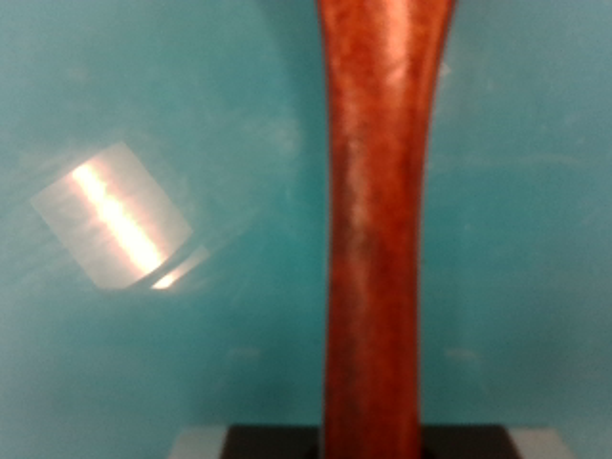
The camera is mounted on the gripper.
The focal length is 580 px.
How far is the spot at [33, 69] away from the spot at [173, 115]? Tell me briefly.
Around 19 millimetres, point to point.
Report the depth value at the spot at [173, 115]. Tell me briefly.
75 millimetres, roughly.
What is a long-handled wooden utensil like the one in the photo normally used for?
It is normally used for stirring, scooping or serving food.
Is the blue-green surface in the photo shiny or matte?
Shiny, with a bright light reflection
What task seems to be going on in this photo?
The gripper seems to be lining up to pick up, or to have just put down, a wooden utensil.
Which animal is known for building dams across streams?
The beaver
